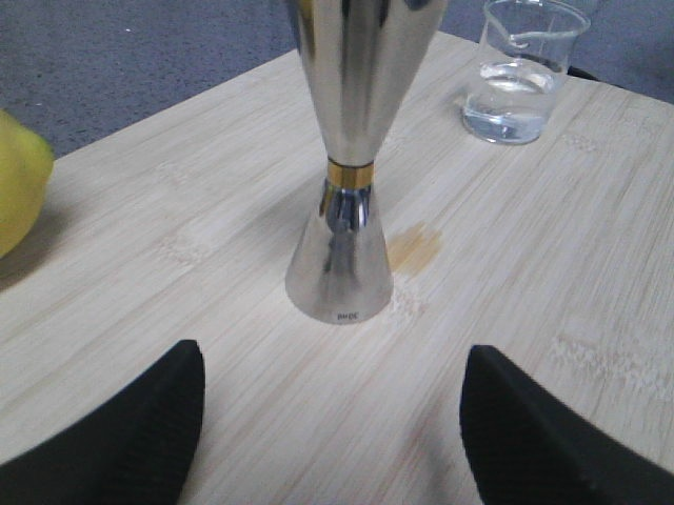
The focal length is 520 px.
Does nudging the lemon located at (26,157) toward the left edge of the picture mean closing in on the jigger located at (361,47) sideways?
No
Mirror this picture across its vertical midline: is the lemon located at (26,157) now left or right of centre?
Right
